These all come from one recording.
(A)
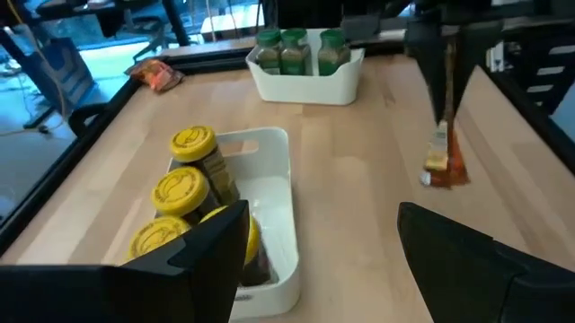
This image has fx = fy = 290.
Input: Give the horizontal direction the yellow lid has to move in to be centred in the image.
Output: right
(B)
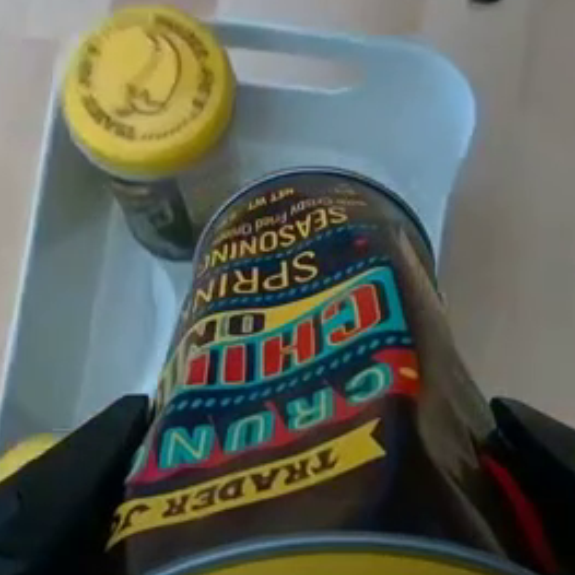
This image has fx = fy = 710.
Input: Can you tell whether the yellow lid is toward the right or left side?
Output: left
